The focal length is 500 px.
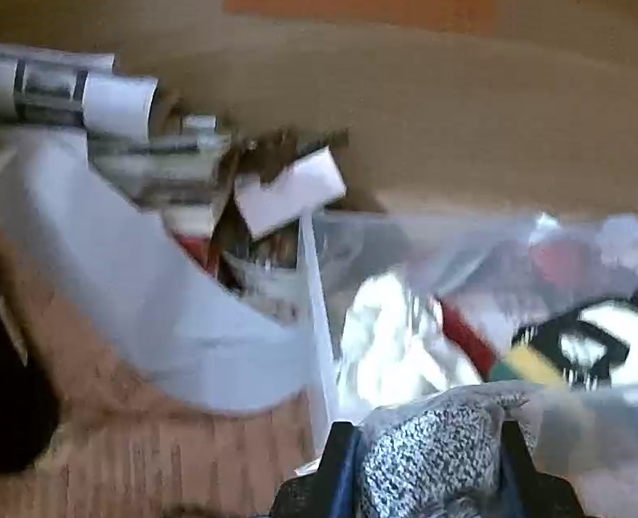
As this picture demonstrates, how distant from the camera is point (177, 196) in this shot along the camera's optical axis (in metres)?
0.291

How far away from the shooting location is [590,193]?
1.412 ft

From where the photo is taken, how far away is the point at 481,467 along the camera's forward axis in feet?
0.328

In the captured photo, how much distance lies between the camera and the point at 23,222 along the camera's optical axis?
22.8cm

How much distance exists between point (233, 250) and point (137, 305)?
0.092 meters

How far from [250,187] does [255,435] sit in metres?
0.163

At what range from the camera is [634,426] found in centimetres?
20.6

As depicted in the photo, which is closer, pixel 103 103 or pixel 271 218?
pixel 103 103

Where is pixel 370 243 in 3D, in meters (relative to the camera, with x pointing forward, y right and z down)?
(0.324, 0.034, -0.010)

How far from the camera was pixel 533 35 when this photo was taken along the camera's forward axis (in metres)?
0.354

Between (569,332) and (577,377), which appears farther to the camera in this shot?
(569,332)

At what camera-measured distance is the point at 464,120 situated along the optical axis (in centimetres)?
39.2

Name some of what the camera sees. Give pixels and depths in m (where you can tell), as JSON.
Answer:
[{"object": "thin clear plastic bag", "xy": [440, 516]}, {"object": "crumpled white cloth", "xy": [383, 340], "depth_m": 0.217}]

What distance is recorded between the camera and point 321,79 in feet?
1.217

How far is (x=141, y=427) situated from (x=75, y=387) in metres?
0.047

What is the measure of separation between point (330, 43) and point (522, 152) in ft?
0.638

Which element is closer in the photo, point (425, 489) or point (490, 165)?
point (425, 489)

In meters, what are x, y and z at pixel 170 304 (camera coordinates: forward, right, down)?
(0.292, -0.091, 0.026)
